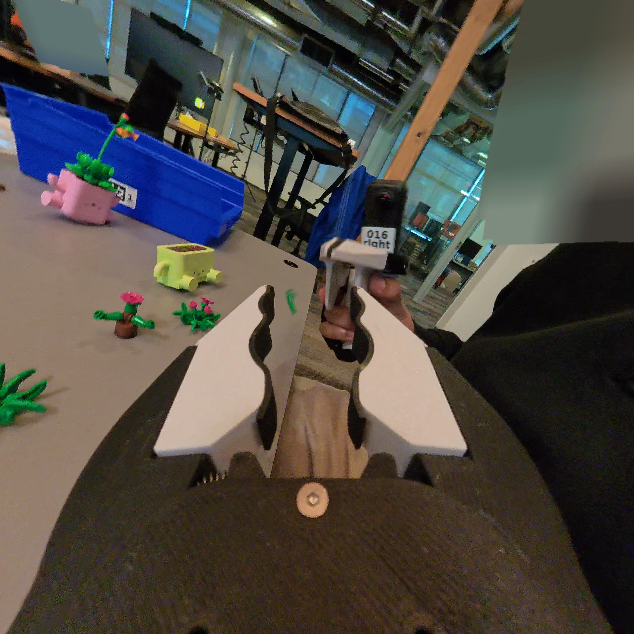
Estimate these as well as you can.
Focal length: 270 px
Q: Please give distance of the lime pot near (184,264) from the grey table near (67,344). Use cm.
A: 14 cm
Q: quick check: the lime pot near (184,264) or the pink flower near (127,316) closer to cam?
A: The pink flower
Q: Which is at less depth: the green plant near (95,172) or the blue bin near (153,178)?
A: The green plant
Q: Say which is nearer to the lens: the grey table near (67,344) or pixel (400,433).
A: Pixel (400,433)
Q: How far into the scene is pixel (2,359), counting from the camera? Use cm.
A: 17 cm
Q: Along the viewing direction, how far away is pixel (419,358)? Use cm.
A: 9 cm
